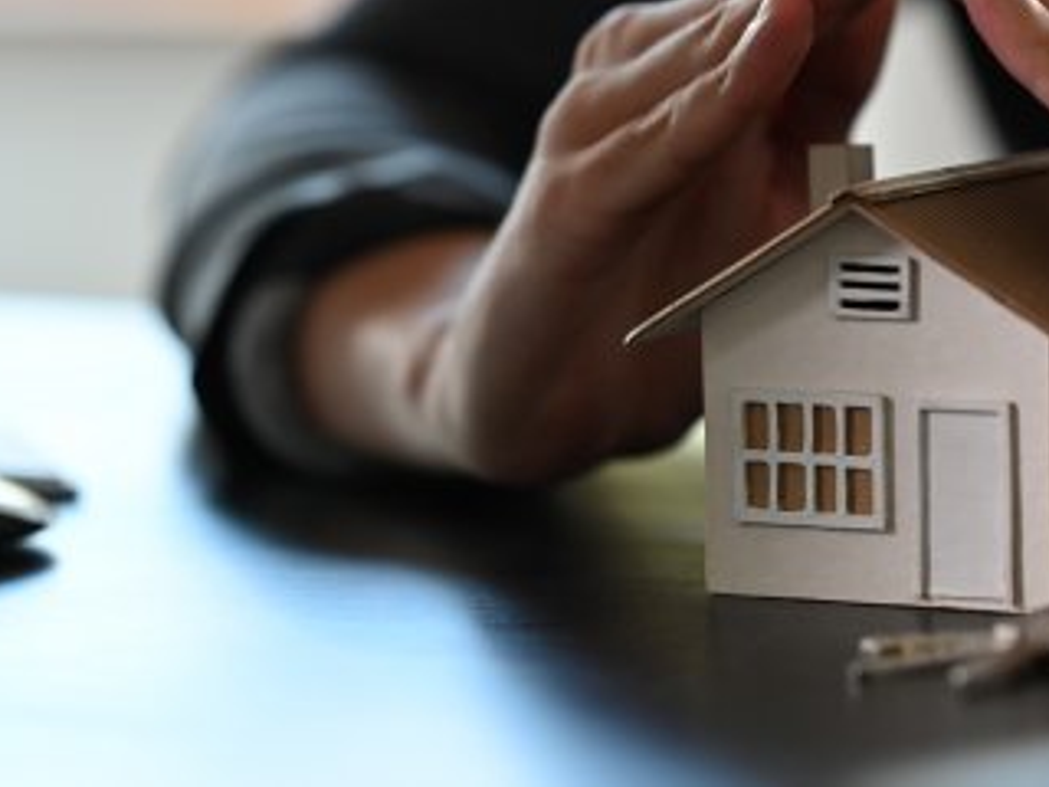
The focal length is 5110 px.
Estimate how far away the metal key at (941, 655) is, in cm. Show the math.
Edge pixels: (849, 662), (1015, 635)
Physical size ≈ 3.1 cm
Size in the image = √((1015 - 849)² + (662 - 635)²) = 168 px
Depth = focal length · physical size / size in the image = 5110 · 3.1 / 168 = 94.3 cm
